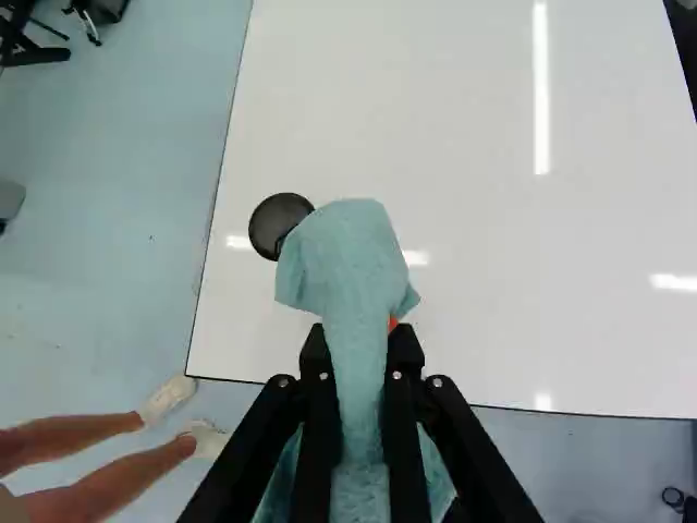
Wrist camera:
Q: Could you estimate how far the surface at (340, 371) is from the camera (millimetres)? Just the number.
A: 126
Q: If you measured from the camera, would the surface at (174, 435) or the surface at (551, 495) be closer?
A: surface at (551, 495)
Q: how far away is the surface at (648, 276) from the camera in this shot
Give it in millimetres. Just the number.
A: 271
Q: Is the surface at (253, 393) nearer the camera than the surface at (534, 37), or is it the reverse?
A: surface at (534, 37)
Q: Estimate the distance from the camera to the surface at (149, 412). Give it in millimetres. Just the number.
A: 1009
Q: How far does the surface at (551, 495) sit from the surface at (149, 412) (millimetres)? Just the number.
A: 1530
